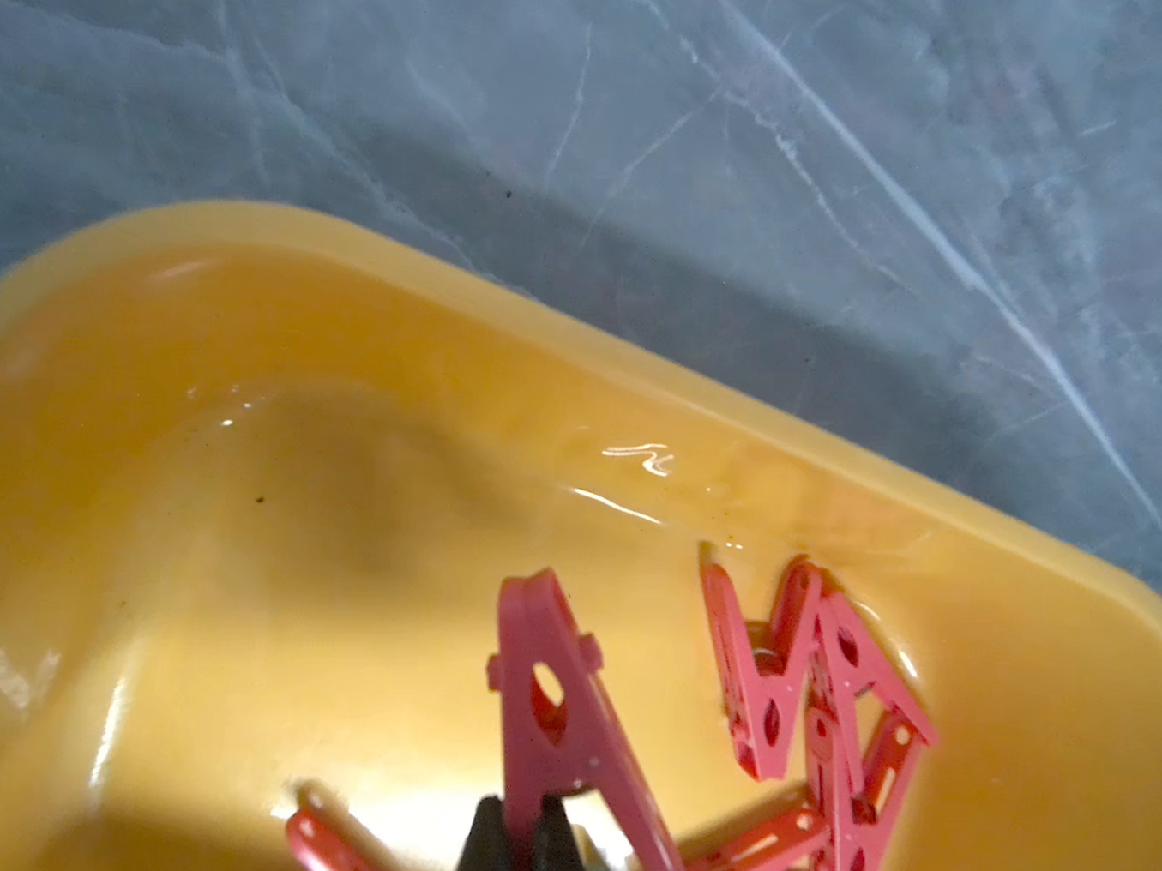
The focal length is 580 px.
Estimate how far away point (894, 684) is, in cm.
16.3
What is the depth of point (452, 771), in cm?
15.1
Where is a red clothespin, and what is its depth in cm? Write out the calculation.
Pixel: (568, 753)
Endpoints: (505, 788), (627, 741)
Size in pixels = √((627 - 505)² + (788 - 741)²) = 131 px
True size ≈ 2.0 cm
Distance = focal length · true size / size in pixels = 580 · 2.0 / 131 = 8.9 cm
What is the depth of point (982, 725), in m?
0.149
